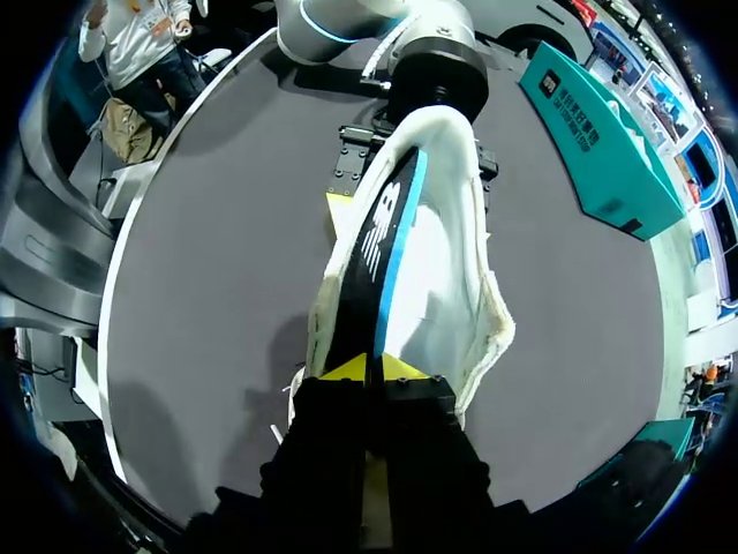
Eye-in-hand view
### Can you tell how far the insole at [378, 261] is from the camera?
103 mm

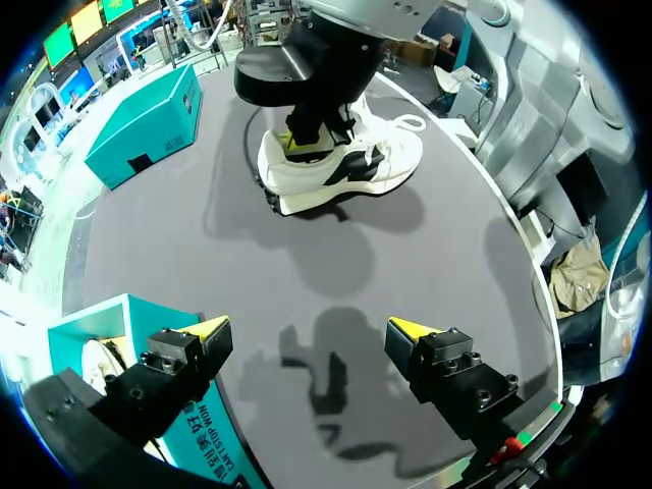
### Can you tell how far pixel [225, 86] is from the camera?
556 mm

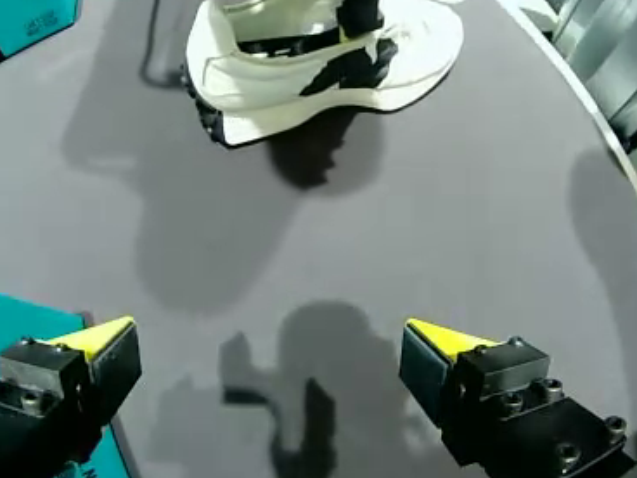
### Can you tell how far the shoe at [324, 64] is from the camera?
260 mm

